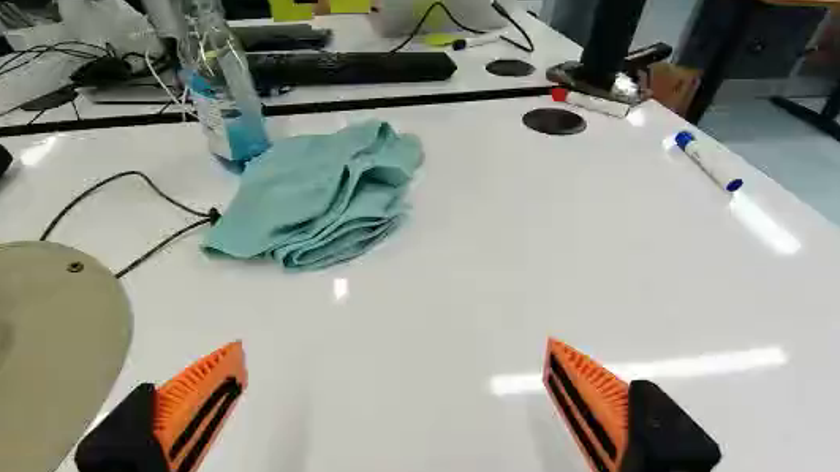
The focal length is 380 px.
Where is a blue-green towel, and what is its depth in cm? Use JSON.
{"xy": [323, 197], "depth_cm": 37.5}
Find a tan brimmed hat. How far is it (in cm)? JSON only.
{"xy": [11, 349], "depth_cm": 27.0}
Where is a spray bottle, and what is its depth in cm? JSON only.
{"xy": [220, 72], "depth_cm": 39.8}
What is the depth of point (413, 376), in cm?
26.8
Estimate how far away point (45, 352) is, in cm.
27.0
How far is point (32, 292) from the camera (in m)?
0.322
